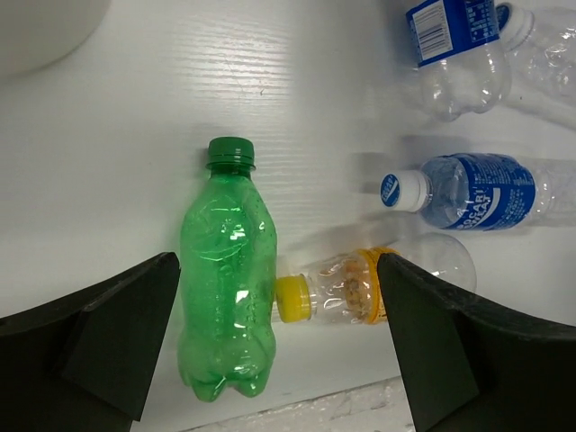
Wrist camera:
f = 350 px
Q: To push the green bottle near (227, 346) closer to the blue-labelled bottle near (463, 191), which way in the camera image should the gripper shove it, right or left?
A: right
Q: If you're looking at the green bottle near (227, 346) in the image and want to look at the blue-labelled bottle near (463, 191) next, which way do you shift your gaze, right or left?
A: right
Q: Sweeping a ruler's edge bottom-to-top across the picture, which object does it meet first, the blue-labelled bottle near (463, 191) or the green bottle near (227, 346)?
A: the green bottle
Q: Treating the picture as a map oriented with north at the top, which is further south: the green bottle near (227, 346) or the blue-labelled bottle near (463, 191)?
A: the green bottle
